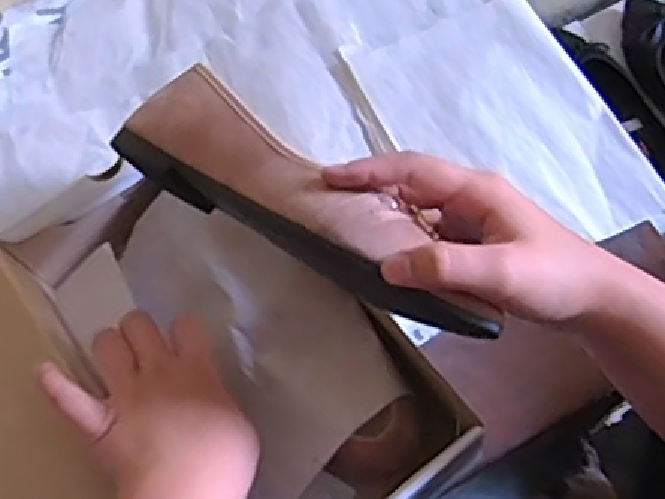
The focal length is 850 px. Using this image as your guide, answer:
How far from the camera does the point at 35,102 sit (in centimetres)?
66.8

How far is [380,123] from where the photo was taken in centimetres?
63.3

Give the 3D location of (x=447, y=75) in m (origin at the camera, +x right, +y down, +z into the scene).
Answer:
(0.089, -0.135, 0.642)

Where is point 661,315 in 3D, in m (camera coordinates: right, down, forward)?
(0.157, 0.031, 0.395)

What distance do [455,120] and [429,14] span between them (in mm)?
104

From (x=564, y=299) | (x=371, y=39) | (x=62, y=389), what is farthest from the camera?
(x=371, y=39)

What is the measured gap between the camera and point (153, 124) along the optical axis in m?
0.46

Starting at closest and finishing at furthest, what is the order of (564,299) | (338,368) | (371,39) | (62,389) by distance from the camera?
(564,299)
(62,389)
(338,368)
(371,39)

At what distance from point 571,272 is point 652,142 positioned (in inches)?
22.89

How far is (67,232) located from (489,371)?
293 millimetres

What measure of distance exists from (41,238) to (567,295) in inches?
13.88

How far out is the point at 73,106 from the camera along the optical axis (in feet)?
2.19

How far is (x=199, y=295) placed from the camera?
1.789 feet

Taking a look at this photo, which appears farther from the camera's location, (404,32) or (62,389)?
(404,32)

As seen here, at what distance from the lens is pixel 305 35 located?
0.67 meters

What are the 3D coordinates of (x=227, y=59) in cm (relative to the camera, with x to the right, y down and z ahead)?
(-8.2, -15.2, 67.4)

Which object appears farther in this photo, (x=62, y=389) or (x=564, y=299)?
(x=62, y=389)

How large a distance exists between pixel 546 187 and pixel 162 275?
0.900ft

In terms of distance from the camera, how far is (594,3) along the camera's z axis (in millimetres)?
1108

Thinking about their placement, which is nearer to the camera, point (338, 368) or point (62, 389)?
point (62, 389)

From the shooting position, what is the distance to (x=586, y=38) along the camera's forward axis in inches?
38.04

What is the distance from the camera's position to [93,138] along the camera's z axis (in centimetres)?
65.8

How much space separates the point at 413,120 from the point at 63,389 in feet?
1.05
